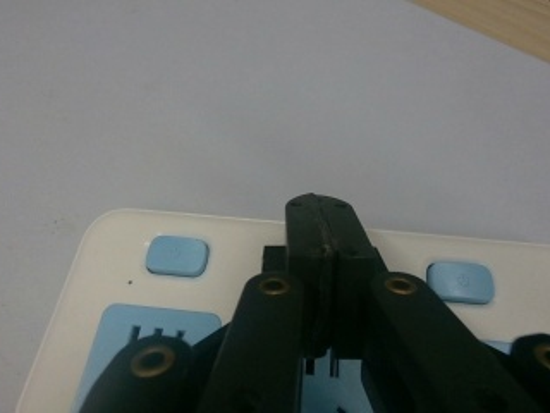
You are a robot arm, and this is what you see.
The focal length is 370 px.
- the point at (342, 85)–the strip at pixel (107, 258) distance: 140 mm
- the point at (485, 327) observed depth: 103 mm
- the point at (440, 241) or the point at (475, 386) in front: the point at (475, 386)
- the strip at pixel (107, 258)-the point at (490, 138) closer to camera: the strip at pixel (107, 258)
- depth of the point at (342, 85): 193 mm
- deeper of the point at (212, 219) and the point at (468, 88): the point at (468, 88)
